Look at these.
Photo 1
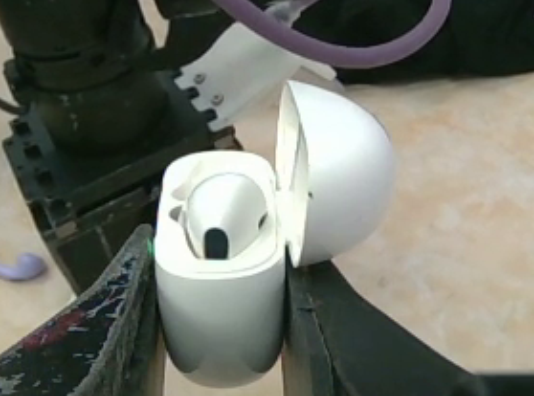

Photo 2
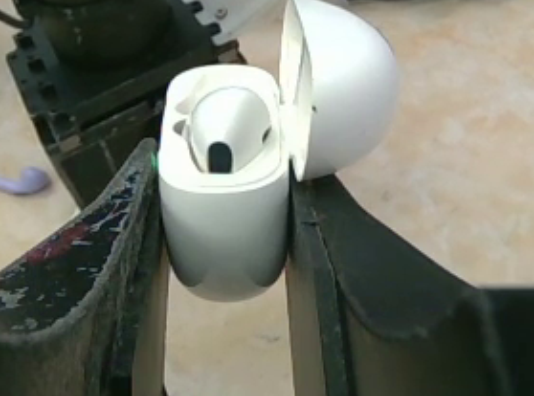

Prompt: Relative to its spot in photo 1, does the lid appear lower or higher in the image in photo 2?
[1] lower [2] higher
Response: 2

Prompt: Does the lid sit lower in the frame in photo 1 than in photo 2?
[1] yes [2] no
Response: 1

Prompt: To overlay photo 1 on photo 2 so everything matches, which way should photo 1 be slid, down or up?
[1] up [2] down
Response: 1

